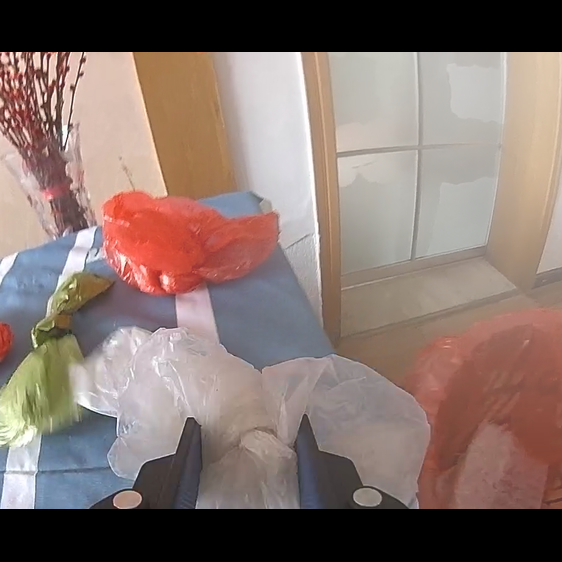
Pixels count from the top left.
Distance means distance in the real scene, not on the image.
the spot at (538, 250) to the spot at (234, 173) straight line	1.258 m
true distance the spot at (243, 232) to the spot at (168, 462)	0.228 m
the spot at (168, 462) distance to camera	0.085 m
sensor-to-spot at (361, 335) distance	1.306 m
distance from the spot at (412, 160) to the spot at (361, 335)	0.681 m
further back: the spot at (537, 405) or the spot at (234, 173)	the spot at (234, 173)
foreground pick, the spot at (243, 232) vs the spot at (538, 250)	the spot at (243, 232)
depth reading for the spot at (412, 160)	1.302 m
